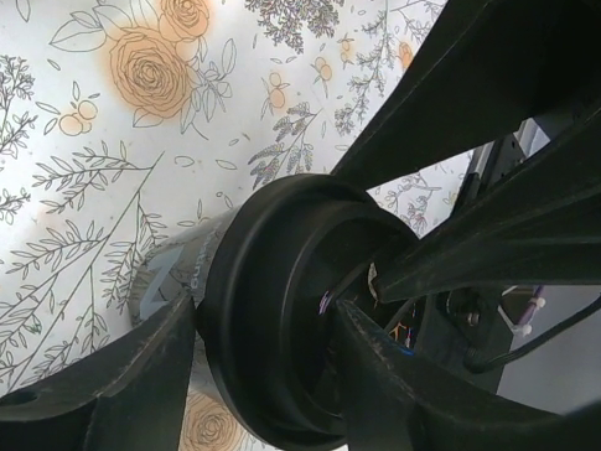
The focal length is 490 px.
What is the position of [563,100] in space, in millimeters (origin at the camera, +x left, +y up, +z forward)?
(-83, 39, 162)

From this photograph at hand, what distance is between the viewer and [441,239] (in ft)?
0.454

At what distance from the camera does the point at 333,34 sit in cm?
32.1

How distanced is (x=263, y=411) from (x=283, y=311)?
3.3 cm

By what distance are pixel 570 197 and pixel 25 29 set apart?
20.3 cm

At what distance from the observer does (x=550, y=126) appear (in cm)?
17.3

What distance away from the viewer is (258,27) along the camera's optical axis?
27.7cm

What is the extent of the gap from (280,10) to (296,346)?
0.734 feet

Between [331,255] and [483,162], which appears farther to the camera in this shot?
[483,162]

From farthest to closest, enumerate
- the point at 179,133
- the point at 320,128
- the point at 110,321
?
the point at 320,128 → the point at 179,133 → the point at 110,321

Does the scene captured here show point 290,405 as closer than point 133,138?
Yes

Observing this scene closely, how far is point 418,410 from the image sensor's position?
0.067m

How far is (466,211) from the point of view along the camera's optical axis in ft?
0.441

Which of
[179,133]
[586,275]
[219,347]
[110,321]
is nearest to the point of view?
[219,347]

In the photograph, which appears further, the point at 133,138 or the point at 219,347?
the point at 133,138

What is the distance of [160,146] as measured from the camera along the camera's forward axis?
0.748ft

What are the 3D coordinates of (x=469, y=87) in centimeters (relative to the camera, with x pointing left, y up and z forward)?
(-5.0, 4.1, 15.2)

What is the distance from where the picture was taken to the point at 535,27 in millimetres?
142

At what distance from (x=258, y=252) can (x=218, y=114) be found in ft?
0.452

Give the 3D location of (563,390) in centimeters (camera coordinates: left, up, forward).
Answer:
(-27.7, -17.5, 52.1)

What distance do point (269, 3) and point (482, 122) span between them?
17.0 cm

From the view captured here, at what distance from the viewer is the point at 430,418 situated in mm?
62

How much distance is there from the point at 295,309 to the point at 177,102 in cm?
14.5
